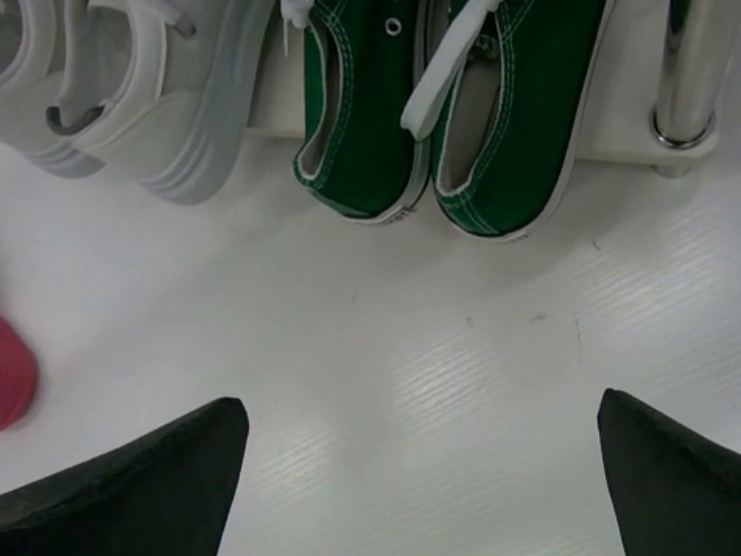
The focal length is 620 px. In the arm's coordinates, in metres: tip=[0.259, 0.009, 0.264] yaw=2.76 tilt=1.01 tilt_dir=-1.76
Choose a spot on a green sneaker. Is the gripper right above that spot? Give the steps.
Green sneaker: at (503, 89)
Going straight down, the gripper lands at: (555, 399)
Error right in the image ≈ 0.000 m
Error up in the image ≈ 0.138 m
Image right, in the arm's axes = (cos(yaw), sin(yaw)) = (cos(2.76), sin(2.76)) = (-0.928, 0.372)
Image up, in the arm's axes = (-sin(yaw), cos(yaw)) = (-0.372, -0.928)
Move = error right * image right + error up * image up = 0.000 * (-0.928, 0.372) + 0.138 * (-0.372, -0.928) = (-0.051, -0.128) m
Goal = tip + move = (0.259, 0.009) + (-0.051, -0.128) = (0.208, -0.119) m
Length of the move = sqrt((-0.051)^2 + (-0.128)^2) = 0.138 m
Lined up (within 0.02 m)? 0.138 >= 0.02, so no
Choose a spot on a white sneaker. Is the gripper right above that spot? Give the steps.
White sneaker: at (164, 24)
Going straight down, the gripper lands at: (555, 399)
Error right in the image ≈ -0.166 m
Error up in the image ≈ 0.189 m
Image right, in the arm's axes = (cos(yaw), sin(yaw)) = (cos(2.76), sin(2.76)) = (-0.928, 0.372)
Image up, in the arm's axes = (-sin(yaw), cos(yaw)) = (-0.372, -0.928)
Move = error right * image right + error up * image up = -0.166 * (-0.928, 0.372) + 0.189 * (-0.372, -0.928) = (0.084, -0.237) m
Goal = tip + move = (0.259, 0.009) + (0.084, -0.237) = (0.343, -0.228) m
Length of the move = sqrt(0.084^2 + (-0.237)^2) = 0.251 m
Lined up (within 0.02 m)? 0.251 >= 0.02, so no
